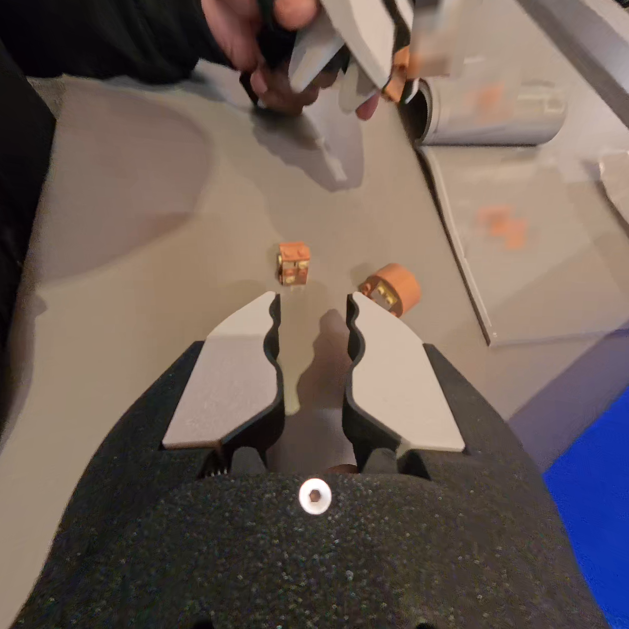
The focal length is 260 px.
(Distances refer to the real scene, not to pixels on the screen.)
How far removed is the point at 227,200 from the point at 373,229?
0.12 m

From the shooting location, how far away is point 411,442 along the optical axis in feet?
0.21

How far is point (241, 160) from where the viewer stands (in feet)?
0.72

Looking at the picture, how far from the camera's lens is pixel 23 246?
179mm

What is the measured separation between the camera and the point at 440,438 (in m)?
0.06

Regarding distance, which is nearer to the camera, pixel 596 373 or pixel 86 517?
pixel 86 517

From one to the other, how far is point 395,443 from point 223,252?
0.17 meters

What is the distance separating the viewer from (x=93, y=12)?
0.667ft

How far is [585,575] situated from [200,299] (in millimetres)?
207

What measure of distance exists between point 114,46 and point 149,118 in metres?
0.06

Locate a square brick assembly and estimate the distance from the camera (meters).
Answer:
[294,262], 0.156 meters

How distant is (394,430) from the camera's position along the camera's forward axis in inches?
2.58

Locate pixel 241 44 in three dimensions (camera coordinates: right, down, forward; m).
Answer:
(-0.054, -0.200, 0.195)

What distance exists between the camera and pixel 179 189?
0.20 metres

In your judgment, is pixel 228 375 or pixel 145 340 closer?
pixel 228 375

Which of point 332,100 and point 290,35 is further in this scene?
point 332,100

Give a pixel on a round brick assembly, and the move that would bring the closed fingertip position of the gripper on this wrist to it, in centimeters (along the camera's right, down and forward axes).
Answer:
[394,289], offset (4.7, -0.5, 0.8)

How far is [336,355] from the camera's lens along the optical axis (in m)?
0.17

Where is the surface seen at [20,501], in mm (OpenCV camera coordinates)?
(-139, 88, 124)
